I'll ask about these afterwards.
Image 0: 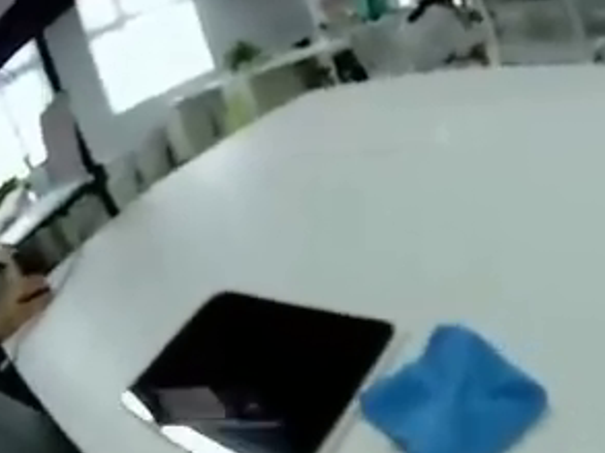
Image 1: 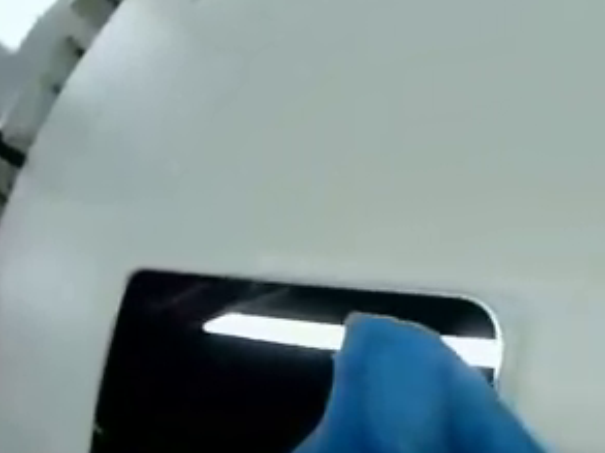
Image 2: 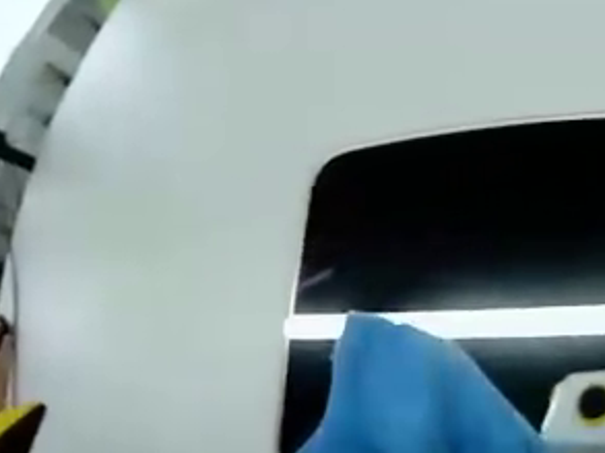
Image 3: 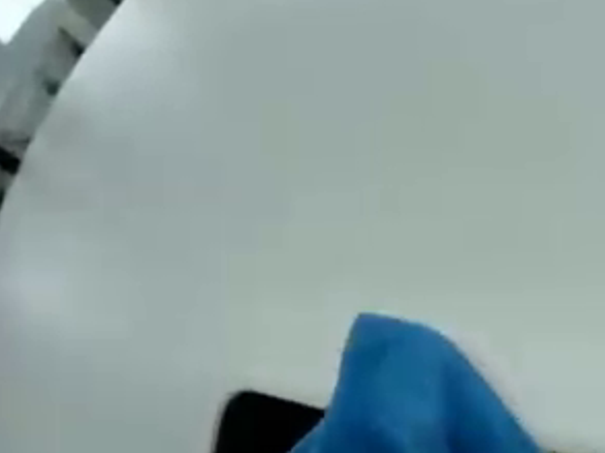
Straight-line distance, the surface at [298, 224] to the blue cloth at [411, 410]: 4 inches.
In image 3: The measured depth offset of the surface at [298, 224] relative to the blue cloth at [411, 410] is 4 inches.
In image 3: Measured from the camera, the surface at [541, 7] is 7 inches away.
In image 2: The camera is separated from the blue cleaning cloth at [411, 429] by 4 inches.
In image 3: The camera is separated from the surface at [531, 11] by 8 inches.
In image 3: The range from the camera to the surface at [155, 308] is 9 inches.
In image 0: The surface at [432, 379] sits 10 inches from the camera.
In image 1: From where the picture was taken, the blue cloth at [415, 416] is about 4 inches away.
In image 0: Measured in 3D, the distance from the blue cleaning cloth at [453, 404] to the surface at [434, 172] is 15 inches.
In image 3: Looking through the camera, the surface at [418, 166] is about 7 inches away.
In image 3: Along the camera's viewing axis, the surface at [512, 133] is 6 inches out.
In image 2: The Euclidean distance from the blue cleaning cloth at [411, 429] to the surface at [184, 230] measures 7 inches.
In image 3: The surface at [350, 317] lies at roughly 7 inches from the camera.
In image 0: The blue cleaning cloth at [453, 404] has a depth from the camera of 9 inches.
